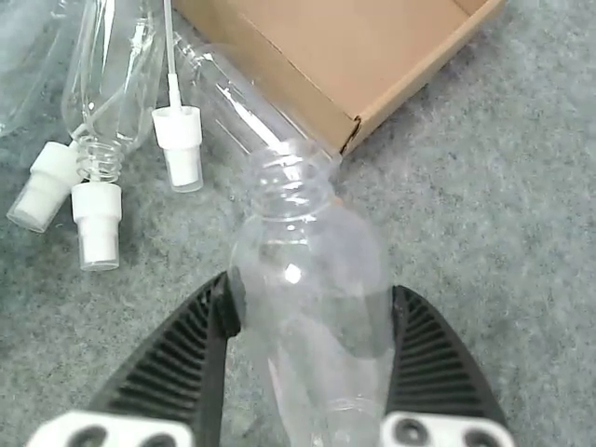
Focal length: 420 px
Of the point at (366,337) and the point at (178,359), which one is farther from the camera?
The point at (366,337) is deeper.
What's the camera depth reading for the point at (227,37)?
I'd estimate 250 mm.
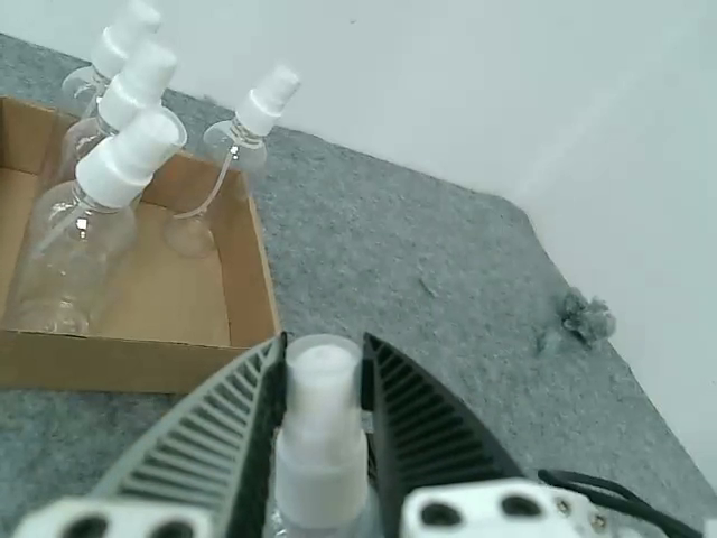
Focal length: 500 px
Of the box at (240,259) and the point at (528,517), which one is farther from the camera?
The box at (240,259) is deeper.
What's the camera depth reading for the point at (457,424)?
I'd estimate 89 mm.
